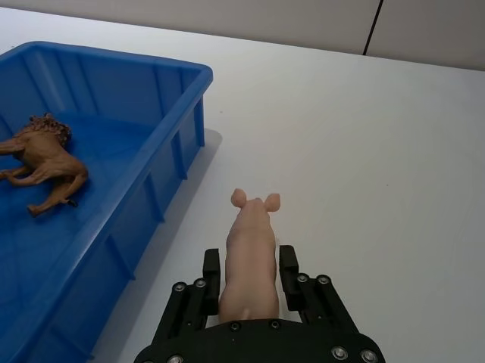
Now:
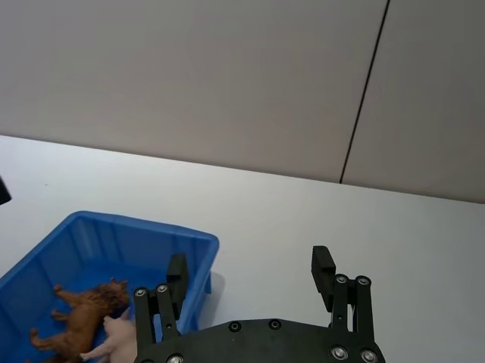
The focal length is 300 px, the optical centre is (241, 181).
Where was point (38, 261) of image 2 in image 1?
out of view
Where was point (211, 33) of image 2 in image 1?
out of view
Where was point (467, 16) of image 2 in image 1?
out of view
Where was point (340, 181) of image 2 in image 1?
[364, 53]
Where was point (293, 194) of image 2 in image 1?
[307, 64]
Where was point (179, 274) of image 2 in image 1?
on the gripper
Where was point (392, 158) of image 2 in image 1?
[433, 17]
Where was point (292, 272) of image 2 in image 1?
[302, 133]
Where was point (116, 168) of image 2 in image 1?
[97, 35]
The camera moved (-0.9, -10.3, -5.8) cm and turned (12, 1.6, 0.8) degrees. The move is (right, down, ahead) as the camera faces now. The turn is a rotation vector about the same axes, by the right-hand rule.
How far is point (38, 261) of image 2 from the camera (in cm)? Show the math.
In image 1: out of view, so can't triangulate
Depth by eye ≈ 29.6 cm
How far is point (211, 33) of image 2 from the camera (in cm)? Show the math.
In image 1: out of view, so can't triangulate
Depth by eye ≈ 46.8 cm
